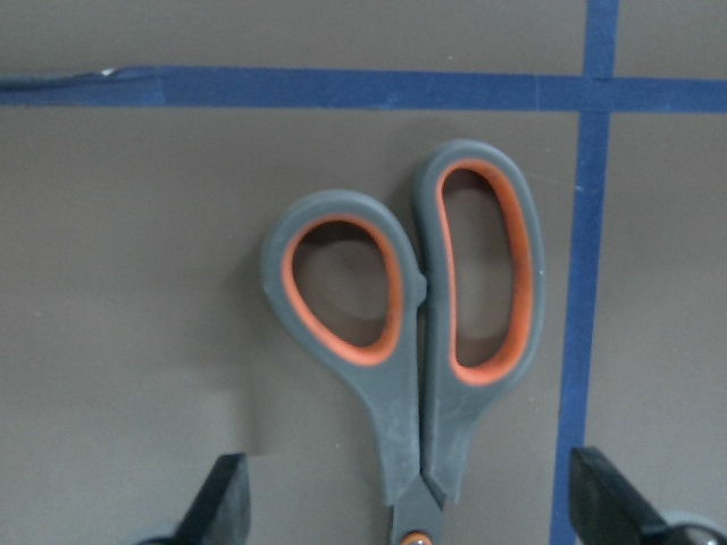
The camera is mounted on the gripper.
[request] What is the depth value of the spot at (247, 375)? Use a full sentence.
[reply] From where the picture was taken, the spot at (247, 375) is about 6.0 inches away.
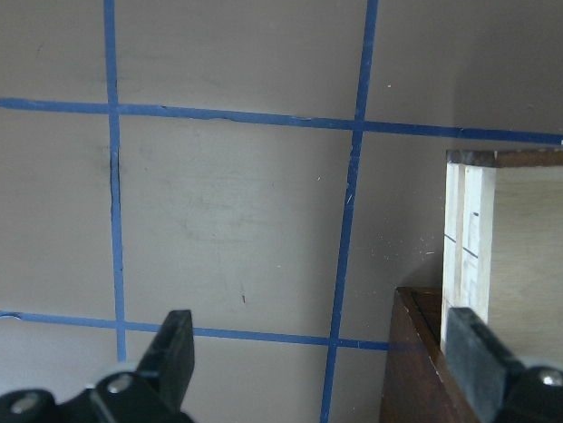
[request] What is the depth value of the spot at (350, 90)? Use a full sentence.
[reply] From where the picture was taken, the spot at (350, 90) is about 15.7 inches away.
